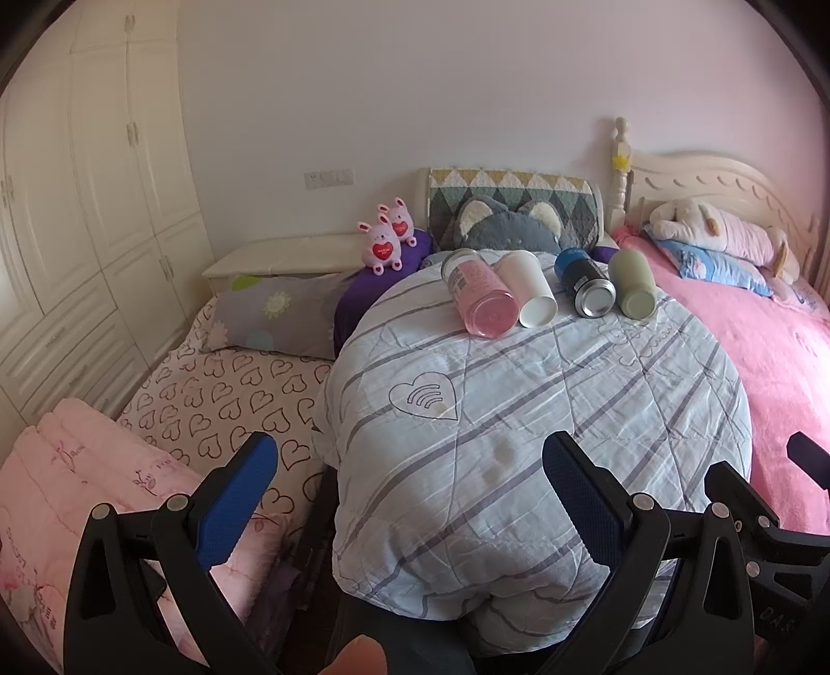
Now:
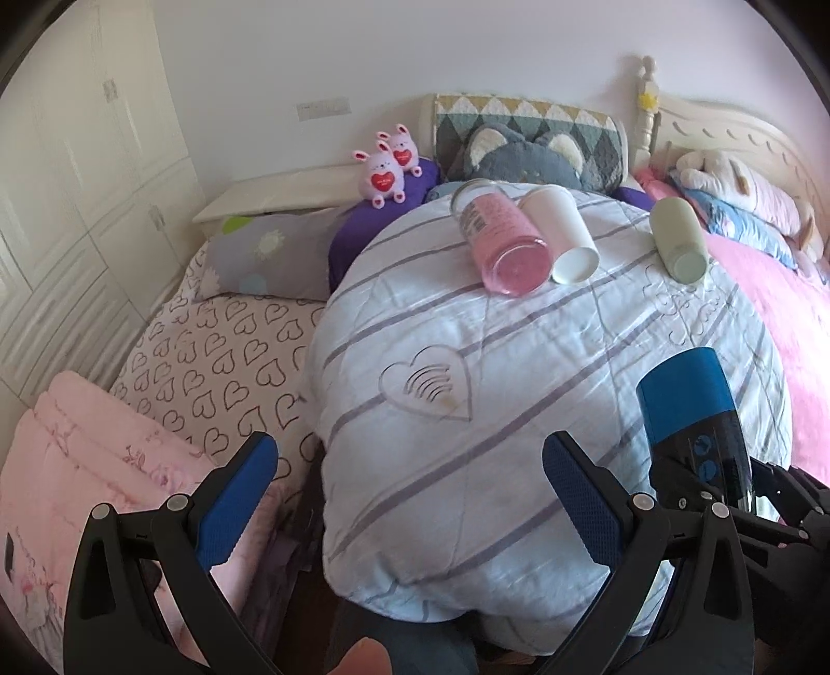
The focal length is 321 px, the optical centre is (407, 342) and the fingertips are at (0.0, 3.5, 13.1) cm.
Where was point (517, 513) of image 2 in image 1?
[498, 479]
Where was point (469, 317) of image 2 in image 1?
[455, 353]
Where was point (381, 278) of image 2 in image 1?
[387, 326]
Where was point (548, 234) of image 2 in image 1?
[515, 289]
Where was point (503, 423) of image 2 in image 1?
[482, 421]
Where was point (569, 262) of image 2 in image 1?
[533, 310]
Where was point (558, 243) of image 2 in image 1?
[523, 295]
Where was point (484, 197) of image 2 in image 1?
[466, 263]
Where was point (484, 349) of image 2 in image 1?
[466, 374]
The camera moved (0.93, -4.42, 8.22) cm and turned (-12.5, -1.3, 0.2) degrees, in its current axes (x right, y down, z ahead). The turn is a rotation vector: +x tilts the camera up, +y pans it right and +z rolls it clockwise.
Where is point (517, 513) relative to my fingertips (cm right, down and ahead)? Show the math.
In image 1: (498, 479)
Lens distortion: too large to triangulate
Depth ≈ 16.1 cm
Right of the camera ≈ 6.5 cm
Down from the camera ≈ 10.1 cm
Offset = (right, down, depth) − fingertips = (6.5, 10.1, 16.1) − (0.0, 3.5, 13.1) = (6.5, 6.6, 3.0) cm
If I closed now, would that point be between the fingertips? no
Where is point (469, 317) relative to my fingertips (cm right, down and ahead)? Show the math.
In image 1: (455, 353)
Lens distortion: small
With the camera's turn undone = (455, 353) rotated by (12.5, 1.3, -0.2) degrees = (463, 282)
Disparity in y = 282 − 317 = -35 px
Pixels from centre = 282 − 342 = -60 px
Depth = (focal length × move down − pixels from centre × move ahead) / disparity = (321 × (-4.42) − (-60) × 8.22) / (-35) = (-1418.82 − (-493.2)) / (-35) = -925.62 / (-35) = 26.4 cm
Right of the camera = (x − centre x) × depth / focal length = (469 − 407) × 26.4 / 321 = 5.1 cm
Down from the camera = (y − centre y) × depth / focal length = (317 − 342) × 26.4 / 321 = -2.1 cm
Offset = (right, down, depth) − fingertips = (5.1, -2.1, 26.4) − (0.0, 3.5, 13.1) = (5.1, -5.6, 13.3) cm
If I closed now, would that point be between the fingertips? no
